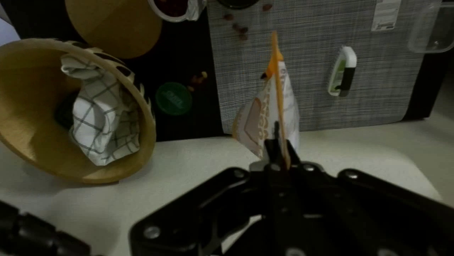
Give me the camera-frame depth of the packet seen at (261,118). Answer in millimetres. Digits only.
181
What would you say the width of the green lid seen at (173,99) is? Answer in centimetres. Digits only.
8.8
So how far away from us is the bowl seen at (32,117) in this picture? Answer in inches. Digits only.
21.1
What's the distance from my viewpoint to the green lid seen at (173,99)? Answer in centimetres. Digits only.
61.6
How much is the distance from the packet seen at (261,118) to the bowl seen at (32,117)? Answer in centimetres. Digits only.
55.5
